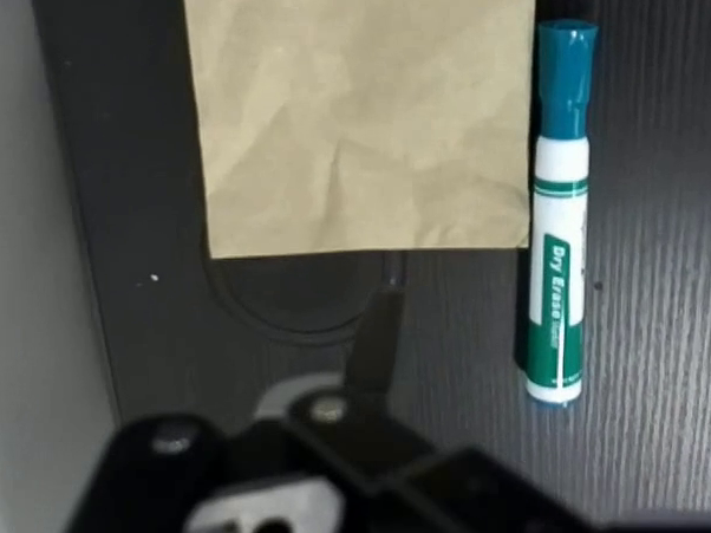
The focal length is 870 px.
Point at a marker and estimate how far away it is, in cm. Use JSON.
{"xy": [566, 37], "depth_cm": 25.6}
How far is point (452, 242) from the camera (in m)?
0.295
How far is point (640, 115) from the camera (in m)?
0.285
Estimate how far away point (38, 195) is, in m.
0.489
